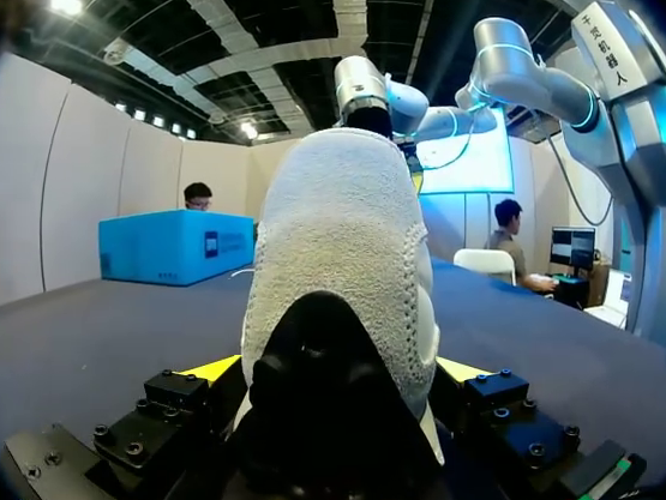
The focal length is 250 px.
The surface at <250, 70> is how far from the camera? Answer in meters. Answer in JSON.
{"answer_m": 3.79}

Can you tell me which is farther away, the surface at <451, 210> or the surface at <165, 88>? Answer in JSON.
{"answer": "surface at <165, 88>"}

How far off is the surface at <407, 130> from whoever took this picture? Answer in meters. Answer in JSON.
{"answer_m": 0.51}

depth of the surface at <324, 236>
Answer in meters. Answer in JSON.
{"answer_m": 0.06}

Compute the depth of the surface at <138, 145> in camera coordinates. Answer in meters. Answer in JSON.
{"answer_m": 1.60}

